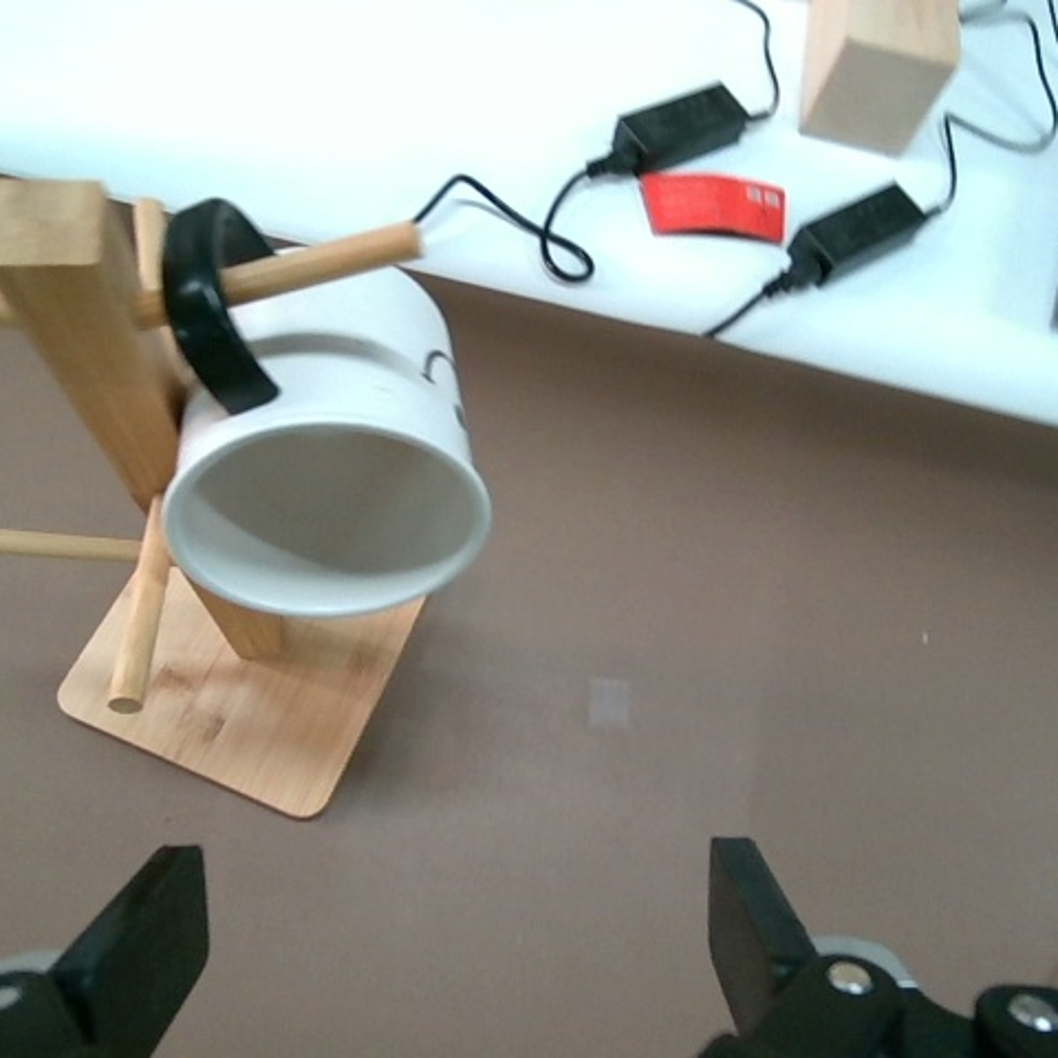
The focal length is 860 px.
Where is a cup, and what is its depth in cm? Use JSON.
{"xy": [325, 494], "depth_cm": 28.5}
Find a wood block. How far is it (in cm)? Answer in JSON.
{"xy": [884, 56], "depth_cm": 65.1}
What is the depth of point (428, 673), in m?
0.497
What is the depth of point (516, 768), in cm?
48.2
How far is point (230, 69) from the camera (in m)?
0.674
